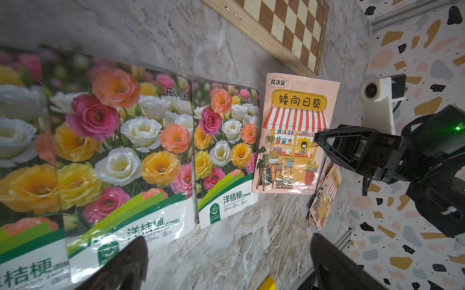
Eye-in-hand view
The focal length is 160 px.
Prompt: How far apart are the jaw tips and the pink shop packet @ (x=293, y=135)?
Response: 8 inches.

